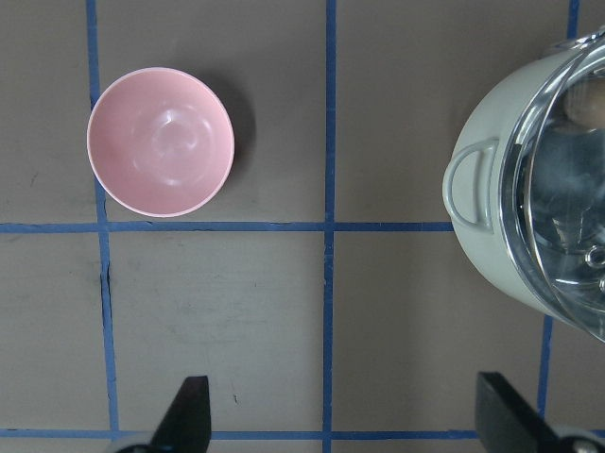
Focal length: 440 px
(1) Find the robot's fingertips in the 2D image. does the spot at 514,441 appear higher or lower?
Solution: lower
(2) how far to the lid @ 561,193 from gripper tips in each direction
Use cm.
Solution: right by 23.2 cm, then up by 6.3 cm, then forward by 26.3 cm
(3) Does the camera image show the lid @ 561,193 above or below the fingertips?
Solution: above
